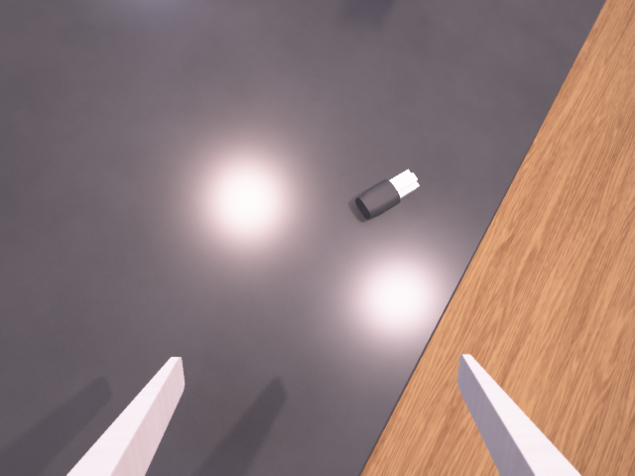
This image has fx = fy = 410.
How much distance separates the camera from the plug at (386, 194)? Roughly 22.7cm.
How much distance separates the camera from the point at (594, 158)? Roughly 140.2cm.
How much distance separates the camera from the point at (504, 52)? Roughly 28.0cm.
